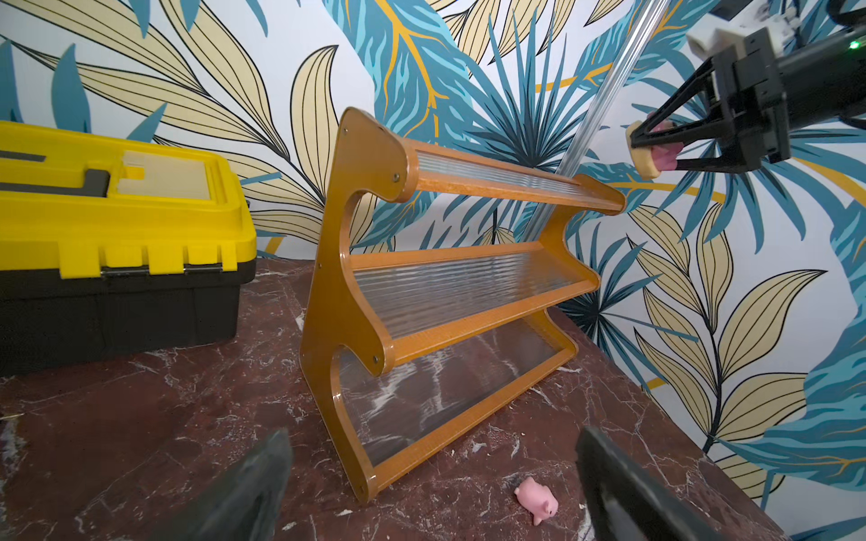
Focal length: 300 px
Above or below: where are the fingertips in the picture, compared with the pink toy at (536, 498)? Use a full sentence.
In the picture, the fingertips are above the pink toy at (536, 498).
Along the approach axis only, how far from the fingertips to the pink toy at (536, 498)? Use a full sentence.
The forward distance from the fingertips along the gripper's pointing direction to the pink toy at (536, 498) is 0.141 meters.
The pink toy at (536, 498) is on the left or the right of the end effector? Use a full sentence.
The lateral correction needed for the pink toy at (536, 498) is to the right.
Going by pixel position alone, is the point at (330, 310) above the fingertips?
Yes.
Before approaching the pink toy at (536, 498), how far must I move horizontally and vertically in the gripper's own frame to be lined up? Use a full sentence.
The sideways and vertical offset from the gripper's axis to the pink toy at (536, 498) is 0.122 meters right and 0.296 meters down.
